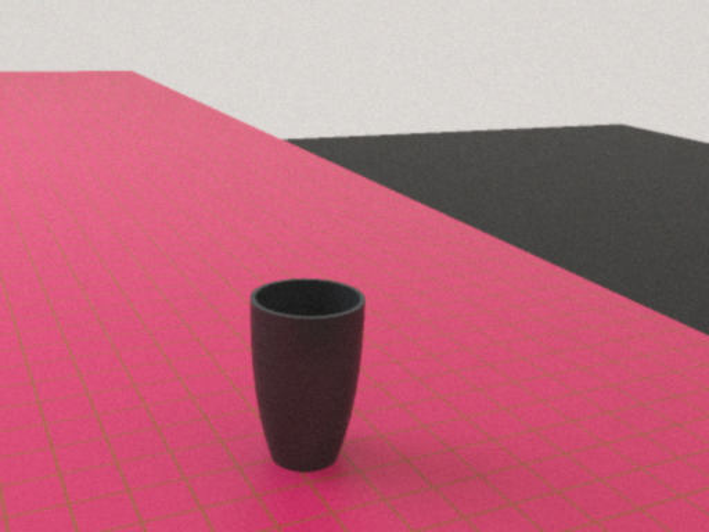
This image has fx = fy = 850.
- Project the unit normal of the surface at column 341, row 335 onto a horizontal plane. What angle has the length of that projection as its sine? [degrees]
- 89 degrees
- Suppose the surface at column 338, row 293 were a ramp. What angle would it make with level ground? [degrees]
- 89 degrees
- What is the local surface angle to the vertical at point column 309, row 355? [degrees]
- 2 degrees
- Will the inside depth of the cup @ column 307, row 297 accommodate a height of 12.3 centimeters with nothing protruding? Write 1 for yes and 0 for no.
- 0
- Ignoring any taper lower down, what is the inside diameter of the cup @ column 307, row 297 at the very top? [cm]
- 4.6 centimeters
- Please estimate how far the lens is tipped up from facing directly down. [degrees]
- 72 degrees
